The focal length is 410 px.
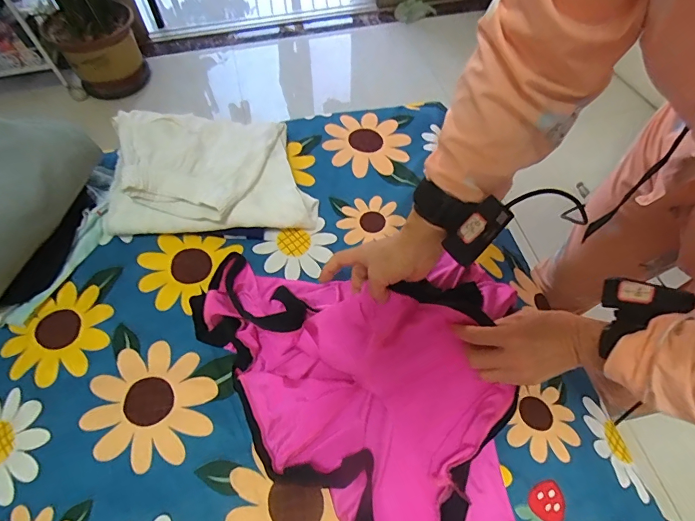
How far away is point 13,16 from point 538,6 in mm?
2086

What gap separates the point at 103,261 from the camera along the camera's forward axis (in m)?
0.648

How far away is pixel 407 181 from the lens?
708 mm

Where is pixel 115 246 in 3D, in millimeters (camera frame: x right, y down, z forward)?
(-379, -23, 666)

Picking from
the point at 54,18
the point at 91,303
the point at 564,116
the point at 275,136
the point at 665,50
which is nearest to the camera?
the point at 665,50

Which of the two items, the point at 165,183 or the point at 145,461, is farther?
the point at 165,183

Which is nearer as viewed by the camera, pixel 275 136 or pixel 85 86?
pixel 275 136

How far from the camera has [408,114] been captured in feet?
2.701

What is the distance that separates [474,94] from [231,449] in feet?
1.577

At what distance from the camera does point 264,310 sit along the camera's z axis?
1.862 feet

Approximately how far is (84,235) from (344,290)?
42.4 cm

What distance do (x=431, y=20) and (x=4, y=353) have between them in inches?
84.72

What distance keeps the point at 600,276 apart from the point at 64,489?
31.44 inches

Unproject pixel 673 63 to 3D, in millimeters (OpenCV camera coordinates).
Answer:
(211, -127, 264)

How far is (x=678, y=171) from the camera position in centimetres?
43.1

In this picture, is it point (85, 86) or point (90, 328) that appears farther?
point (85, 86)

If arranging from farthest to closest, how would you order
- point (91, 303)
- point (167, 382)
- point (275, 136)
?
point (275, 136) > point (91, 303) > point (167, 382)

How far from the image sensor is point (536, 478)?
484 mm

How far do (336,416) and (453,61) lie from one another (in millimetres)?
2045

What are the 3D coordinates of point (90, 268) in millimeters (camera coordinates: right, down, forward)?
(-403, 12, 639)

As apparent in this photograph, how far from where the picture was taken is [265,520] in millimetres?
461

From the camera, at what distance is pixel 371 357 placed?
0.489 meters

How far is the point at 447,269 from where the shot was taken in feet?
1.908
